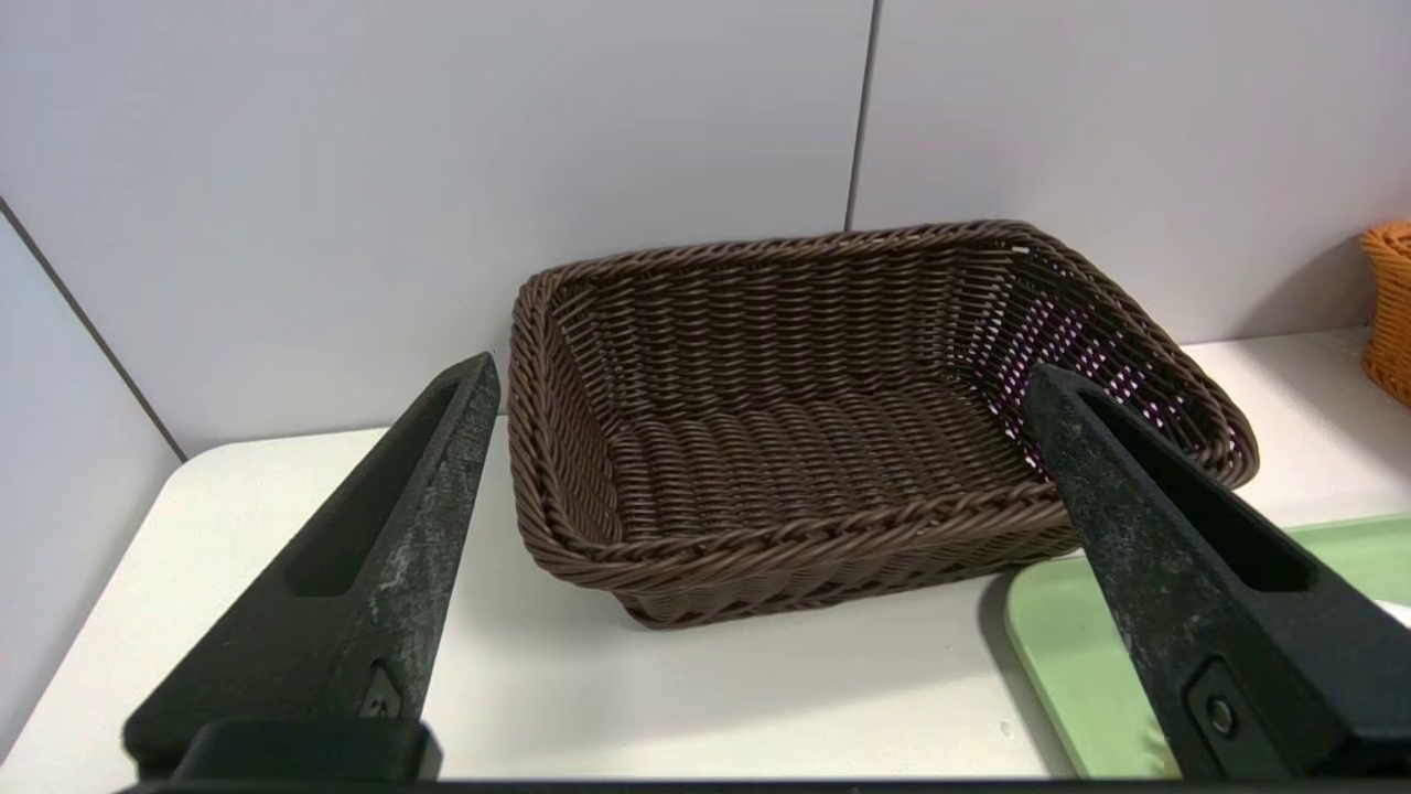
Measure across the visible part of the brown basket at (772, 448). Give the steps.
Real size ≈ 29.9 cm
Edges: (511, 460), (1192, 362)
Apparent size = √((1192 − 511)² + (460 − 362)²) = 688 px
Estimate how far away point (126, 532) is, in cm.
37.9
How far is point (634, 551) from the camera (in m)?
0.249
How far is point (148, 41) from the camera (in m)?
0.292
